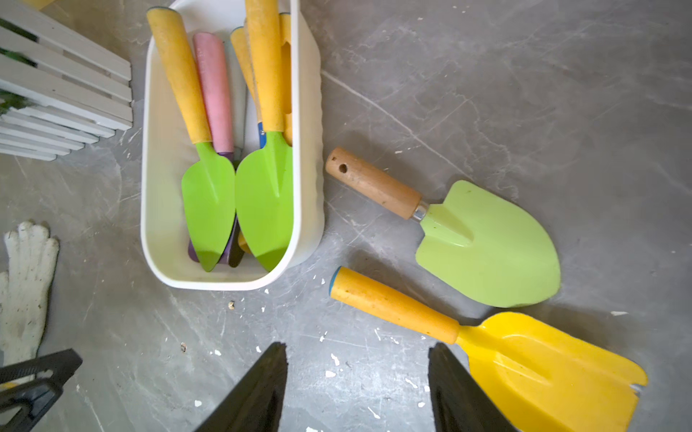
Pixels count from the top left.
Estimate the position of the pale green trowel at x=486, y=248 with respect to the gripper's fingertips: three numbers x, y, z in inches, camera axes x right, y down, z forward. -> (4.2, -1.1, 3.8)
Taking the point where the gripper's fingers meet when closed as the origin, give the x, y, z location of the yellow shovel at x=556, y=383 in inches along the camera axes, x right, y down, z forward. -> (5.3, 2.0, 2.5)
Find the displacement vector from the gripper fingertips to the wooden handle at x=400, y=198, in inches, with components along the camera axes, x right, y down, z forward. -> (1.5, -2.5, 3.8)
